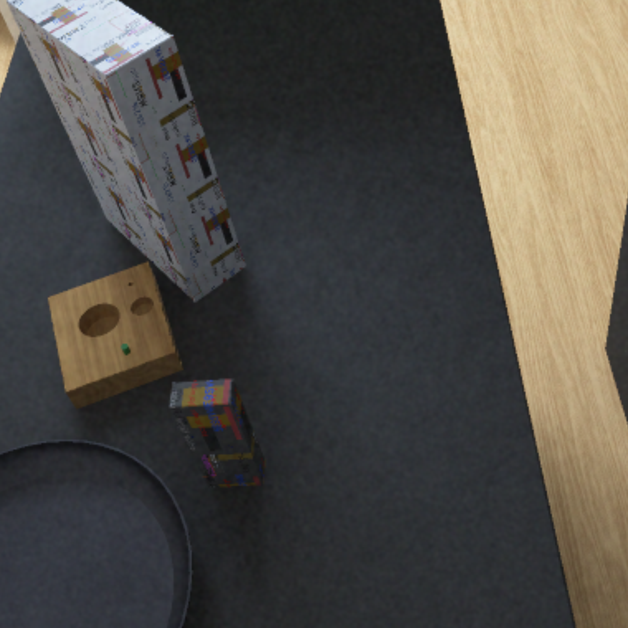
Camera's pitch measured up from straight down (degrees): 40
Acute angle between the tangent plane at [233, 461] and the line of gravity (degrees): 0
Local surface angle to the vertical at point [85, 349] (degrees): 90
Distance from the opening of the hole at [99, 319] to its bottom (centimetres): 1.8
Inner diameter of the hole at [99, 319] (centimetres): 3.5
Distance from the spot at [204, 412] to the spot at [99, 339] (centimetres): 18.7
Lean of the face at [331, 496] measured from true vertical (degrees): 90
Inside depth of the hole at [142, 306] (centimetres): 0.9
